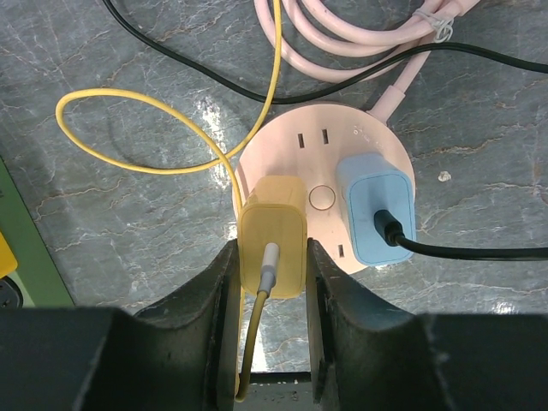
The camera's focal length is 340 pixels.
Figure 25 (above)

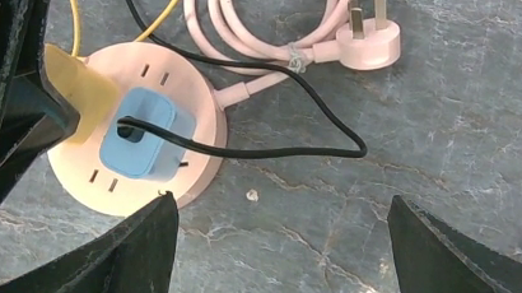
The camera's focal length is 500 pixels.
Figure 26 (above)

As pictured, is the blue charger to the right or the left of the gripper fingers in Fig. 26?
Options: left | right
left
